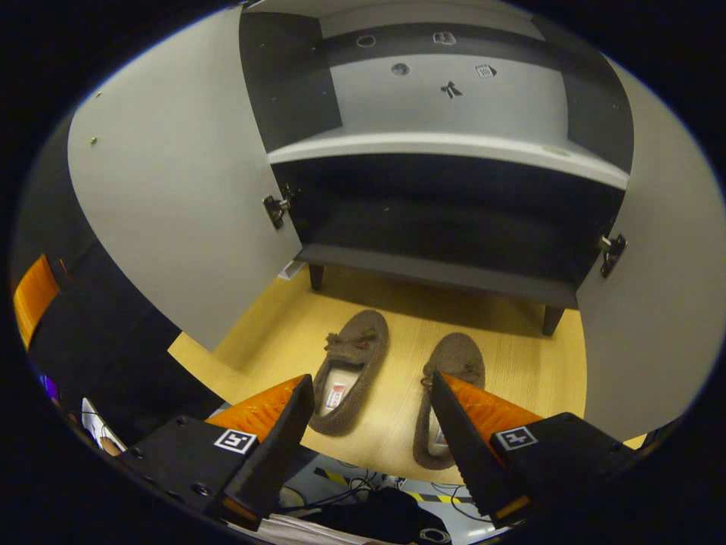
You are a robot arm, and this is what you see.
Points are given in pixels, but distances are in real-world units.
Prompt: How distant is point (x=321, y=141) from point (x=353, y=375)?
Response: About 0.386 meters apart.

Prompt: With point (x=529, y=261) as zero, what's the depth of point (x=414, y=111)?
Response: It's 0.112 meters farther away.

Prompt: distance from camera to point (x=215, y=310)?
Response: The camera is 0.267 meters from point (x=215, y=310).

Prompt: Relative to the camera, is point (x=288, y=287) nearer than point (x=321, y=141)? Yes or no?
Response: No

Prompt: Which object, point (x=216, y=289) or point (x=353, y=375), has more distance to the camera?
Response: Point (x=353, y=375) is farther.

